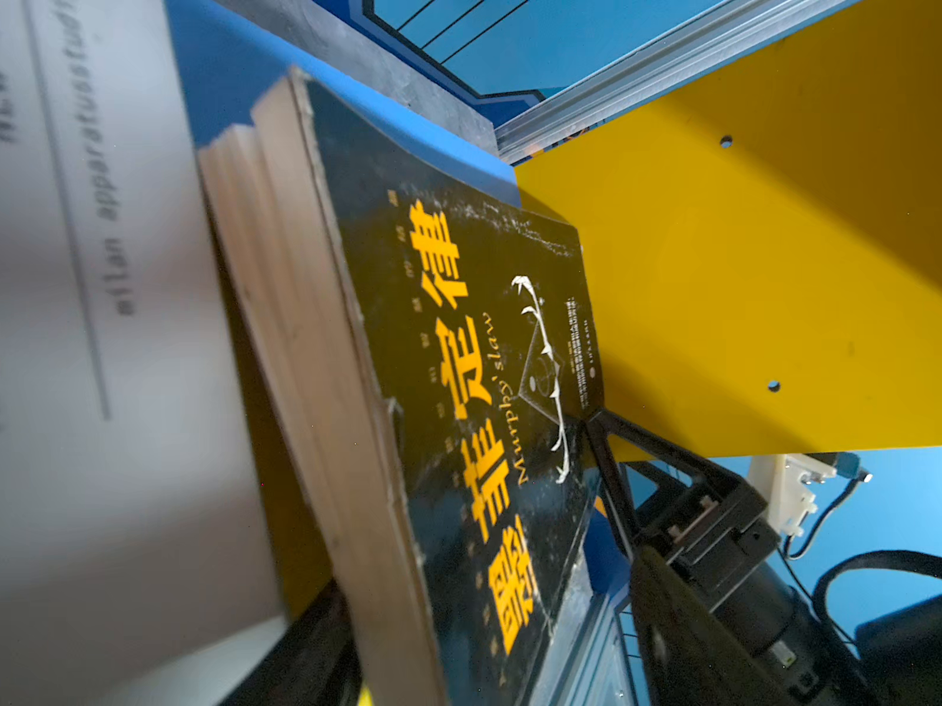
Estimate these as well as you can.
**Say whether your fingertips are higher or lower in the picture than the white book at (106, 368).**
lower

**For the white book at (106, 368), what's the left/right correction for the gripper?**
left by 6.3 centimeters

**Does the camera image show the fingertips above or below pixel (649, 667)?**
above

